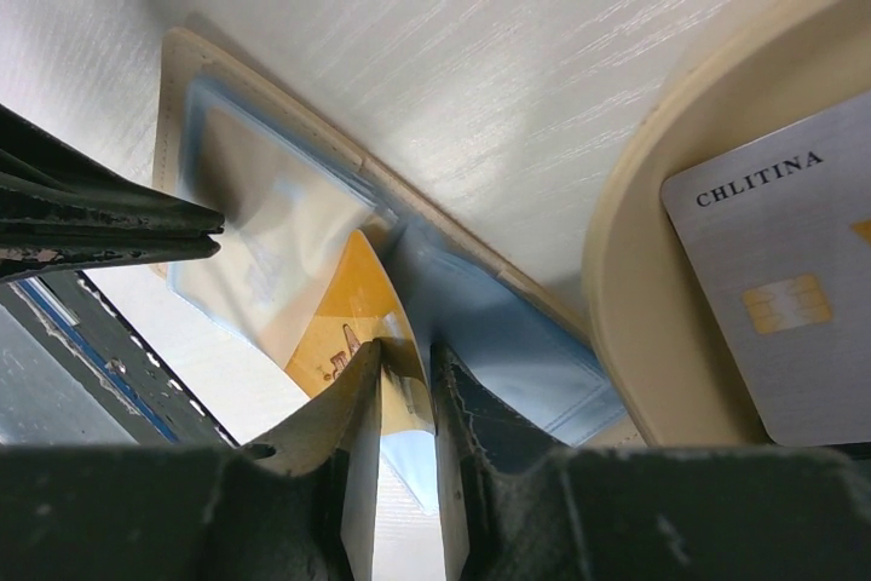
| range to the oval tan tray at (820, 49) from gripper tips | 109 millimetres. |
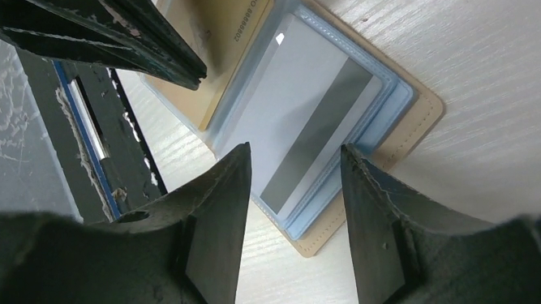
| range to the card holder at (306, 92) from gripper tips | 27 millimetres. |
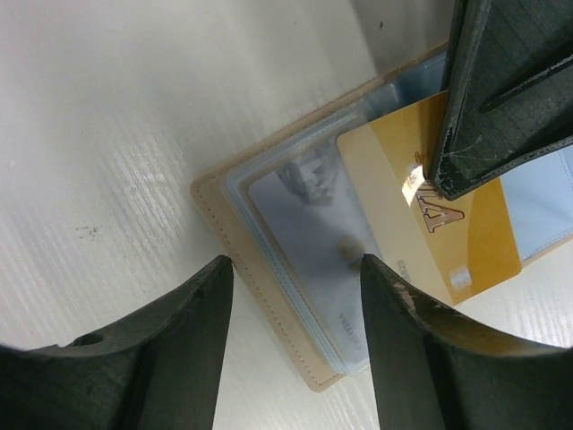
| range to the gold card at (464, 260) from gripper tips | 68 millimetres. |
